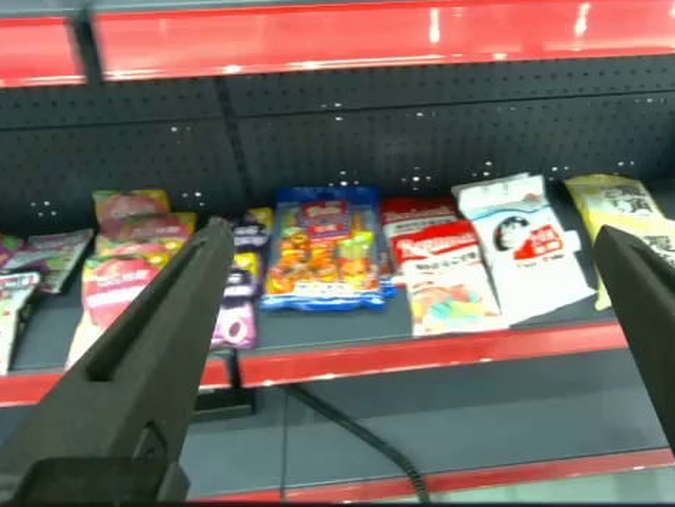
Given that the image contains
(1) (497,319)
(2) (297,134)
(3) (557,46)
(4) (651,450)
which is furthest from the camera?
(4) (651,450)

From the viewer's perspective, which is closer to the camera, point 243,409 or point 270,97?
point 270,97

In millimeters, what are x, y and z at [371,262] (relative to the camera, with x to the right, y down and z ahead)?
(50, 13, 653)

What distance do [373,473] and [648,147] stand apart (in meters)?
0.75

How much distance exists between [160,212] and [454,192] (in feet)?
1.55

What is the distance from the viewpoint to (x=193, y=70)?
1.048 feet

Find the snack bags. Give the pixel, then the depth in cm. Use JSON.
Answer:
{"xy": [326, 246], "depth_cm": 67.1}

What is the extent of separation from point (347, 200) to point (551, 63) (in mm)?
356

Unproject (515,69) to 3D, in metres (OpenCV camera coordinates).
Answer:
(0.250, -0.257, 0.633)

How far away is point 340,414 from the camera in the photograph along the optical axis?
3.010 ft

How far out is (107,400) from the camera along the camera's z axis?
0.08 meters

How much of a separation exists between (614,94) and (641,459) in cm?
69.3

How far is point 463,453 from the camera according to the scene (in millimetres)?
864

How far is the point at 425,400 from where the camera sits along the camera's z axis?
93.4 cm

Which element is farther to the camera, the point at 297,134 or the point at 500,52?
the point at 297,134

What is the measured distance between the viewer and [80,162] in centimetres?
73.4

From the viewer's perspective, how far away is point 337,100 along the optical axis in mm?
668

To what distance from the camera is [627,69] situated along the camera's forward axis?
0.64m
